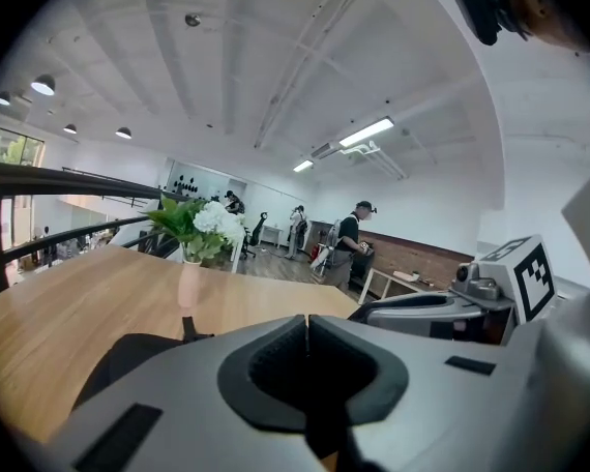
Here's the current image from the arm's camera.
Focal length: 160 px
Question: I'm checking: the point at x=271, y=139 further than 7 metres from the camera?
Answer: Nope.

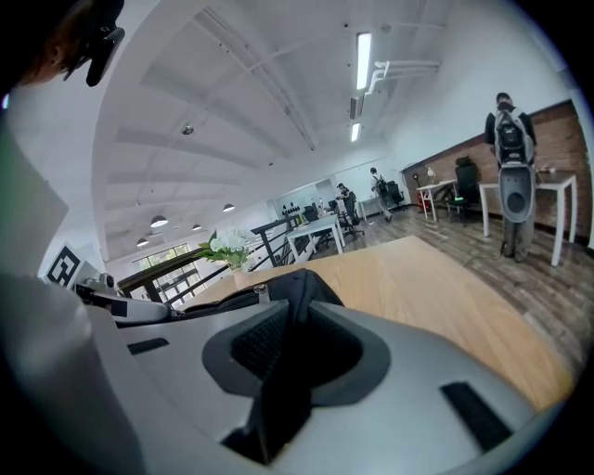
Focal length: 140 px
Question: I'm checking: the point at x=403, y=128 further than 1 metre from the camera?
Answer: Yep.

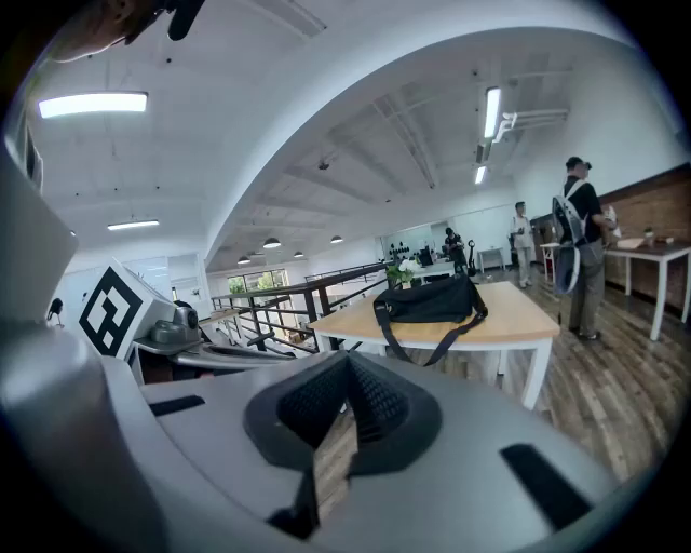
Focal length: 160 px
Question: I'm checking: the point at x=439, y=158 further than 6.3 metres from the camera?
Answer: Nope.

